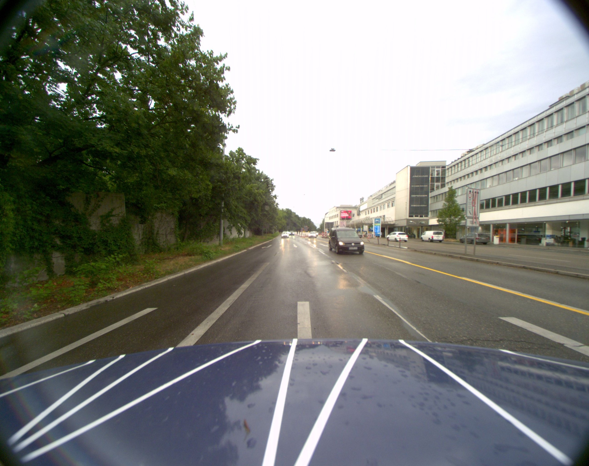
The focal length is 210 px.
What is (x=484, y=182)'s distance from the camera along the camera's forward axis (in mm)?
37662

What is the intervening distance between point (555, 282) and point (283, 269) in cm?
897

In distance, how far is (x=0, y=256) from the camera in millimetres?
4603

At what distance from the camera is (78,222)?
25.1ft

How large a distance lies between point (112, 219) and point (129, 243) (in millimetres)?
1140

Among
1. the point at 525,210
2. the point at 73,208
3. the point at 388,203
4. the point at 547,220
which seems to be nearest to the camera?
the point at 73,208

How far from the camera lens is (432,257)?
1242 cm

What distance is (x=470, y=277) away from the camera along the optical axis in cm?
712

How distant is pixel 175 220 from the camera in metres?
13.6

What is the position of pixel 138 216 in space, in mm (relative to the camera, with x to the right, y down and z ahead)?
(-8053, -961, 10578)

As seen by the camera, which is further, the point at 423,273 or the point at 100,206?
the point at 100,206

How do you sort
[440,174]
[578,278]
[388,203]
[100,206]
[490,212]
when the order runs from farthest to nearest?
[388,203] → [440,174] → [490,212] → [100,206] → [578,278]

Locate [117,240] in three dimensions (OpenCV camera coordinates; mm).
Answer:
(-7282, 197, 8436)

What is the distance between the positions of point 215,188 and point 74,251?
8.60m

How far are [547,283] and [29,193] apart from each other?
16142 millimetres

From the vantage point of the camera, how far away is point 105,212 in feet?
27.7

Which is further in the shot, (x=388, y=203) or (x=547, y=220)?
(x=388, y=203)

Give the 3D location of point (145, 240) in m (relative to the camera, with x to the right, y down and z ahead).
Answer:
(-8.95, 0.29, 12.35)

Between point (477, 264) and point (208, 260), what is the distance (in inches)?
526

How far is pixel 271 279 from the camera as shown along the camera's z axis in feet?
24.5

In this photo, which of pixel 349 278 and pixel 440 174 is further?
pixel 440 174

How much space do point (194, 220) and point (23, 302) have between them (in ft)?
38.1

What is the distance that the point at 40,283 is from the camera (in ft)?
22.4
